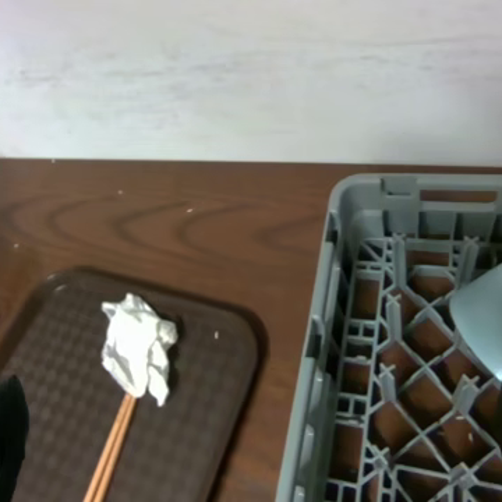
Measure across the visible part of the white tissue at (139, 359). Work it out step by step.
Actual span ≈ 10.5 cm
Edges: (139, 297), (139, 396)
Apparent span = 396 − 297 = 99 px
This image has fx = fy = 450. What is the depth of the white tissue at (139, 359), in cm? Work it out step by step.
Distance = focal length × actual span / apparent span = 450 × 10.5 / 99 = 47.7 cm
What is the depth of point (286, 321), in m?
0.45
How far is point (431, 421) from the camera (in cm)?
36.0
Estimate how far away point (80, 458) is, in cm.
42.8
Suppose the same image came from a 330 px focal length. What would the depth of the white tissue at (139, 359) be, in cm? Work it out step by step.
Distance = focal length × actual span / apparent span = 330 × 10.5 / 99 = 35.0 cm
